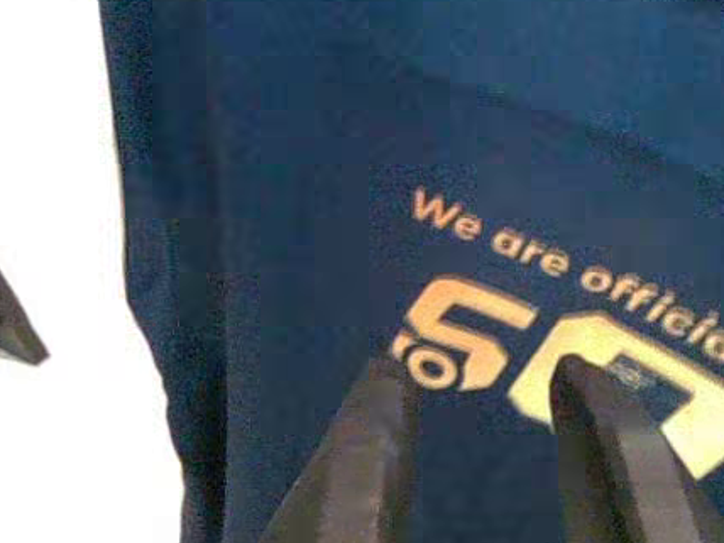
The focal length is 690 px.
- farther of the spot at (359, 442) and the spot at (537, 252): the spot at (537, 252)
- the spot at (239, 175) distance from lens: 8.8 in
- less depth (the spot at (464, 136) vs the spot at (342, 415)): the spot at (342, 415)
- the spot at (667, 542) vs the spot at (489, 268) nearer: the spot at (667, 542)
